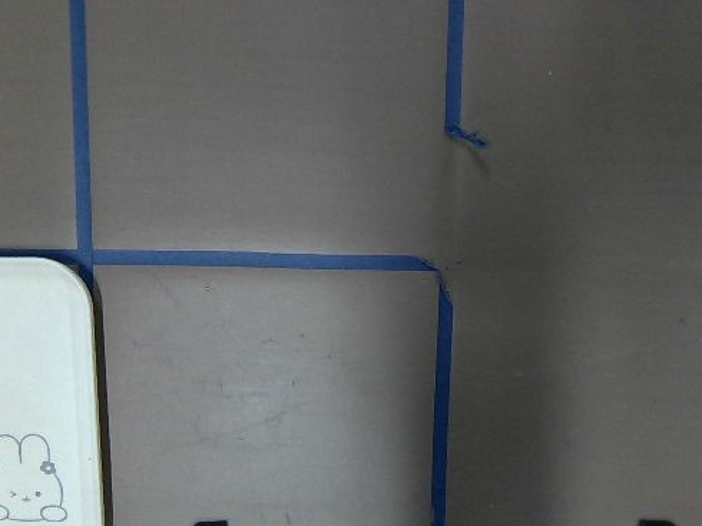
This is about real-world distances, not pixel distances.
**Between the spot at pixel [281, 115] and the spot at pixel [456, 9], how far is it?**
13.0 centimeters

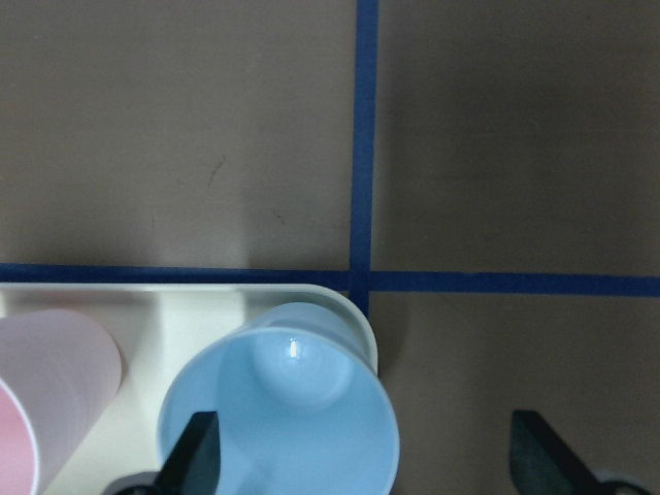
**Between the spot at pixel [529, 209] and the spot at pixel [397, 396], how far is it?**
11.0 centimeters

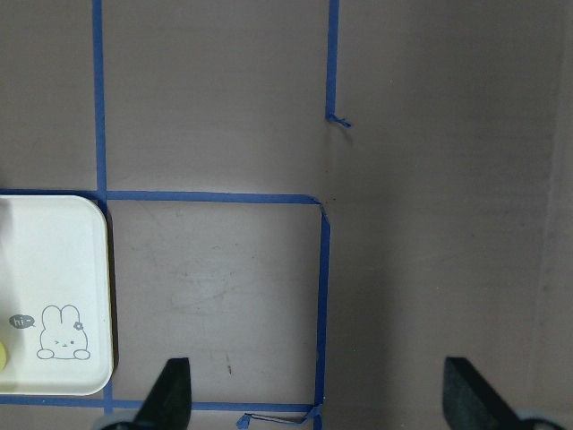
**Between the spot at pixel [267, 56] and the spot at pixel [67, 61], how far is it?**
20.5 centimeters

